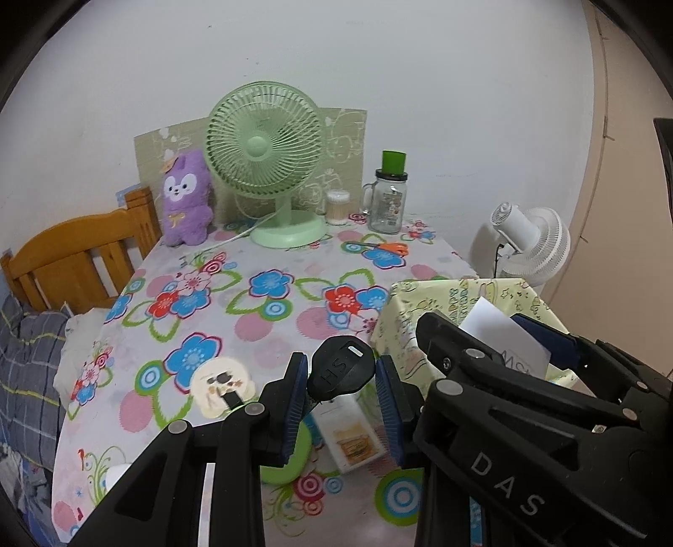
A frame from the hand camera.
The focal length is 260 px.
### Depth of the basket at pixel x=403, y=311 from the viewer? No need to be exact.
Looking through the camera, the basket at pixel x=403, y=311 is about 22 centimeters away.

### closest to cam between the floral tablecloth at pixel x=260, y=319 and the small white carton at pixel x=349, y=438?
Measured from the camera, the closer of the floral tablecloth at pixel x=260, y=319 and the small white carton at pixel x=349, y=438 is the small white carton.

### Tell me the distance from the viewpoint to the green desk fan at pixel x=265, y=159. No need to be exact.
The green desk fan at pixel x=265, y=159 lies at roughly 36 centimeters from the camera.

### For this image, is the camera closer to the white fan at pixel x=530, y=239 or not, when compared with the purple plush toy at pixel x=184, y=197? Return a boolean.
False

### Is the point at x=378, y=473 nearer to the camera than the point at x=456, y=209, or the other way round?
The point at x=456, y=209 and the point at x=378, y=473 differ in depth, and the closer of them is the point at x=378, y=473.

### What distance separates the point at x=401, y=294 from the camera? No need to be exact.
The distance between the lens and the point at x=401, y=294 is 26 centimeters.

